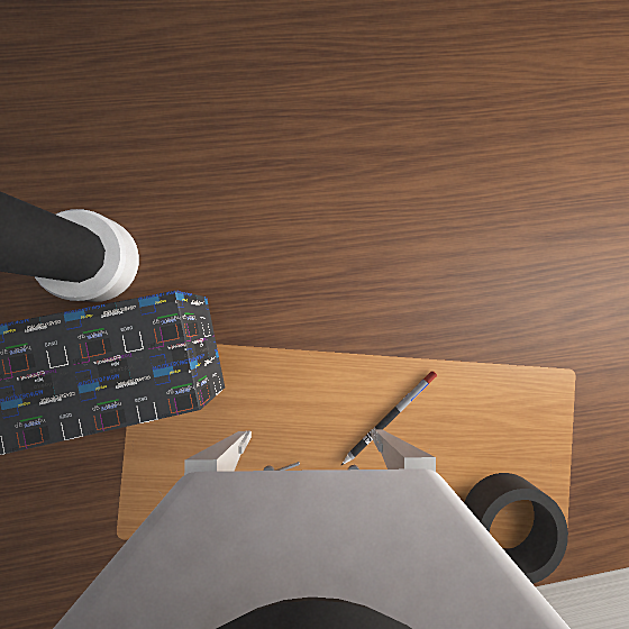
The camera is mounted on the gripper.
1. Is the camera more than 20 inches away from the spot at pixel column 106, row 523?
no
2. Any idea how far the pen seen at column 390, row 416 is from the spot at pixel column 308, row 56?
16.2 inches
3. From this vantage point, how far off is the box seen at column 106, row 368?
7.0 inches
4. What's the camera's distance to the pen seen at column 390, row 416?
9.6 inches
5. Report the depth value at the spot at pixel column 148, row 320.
7.1 inches
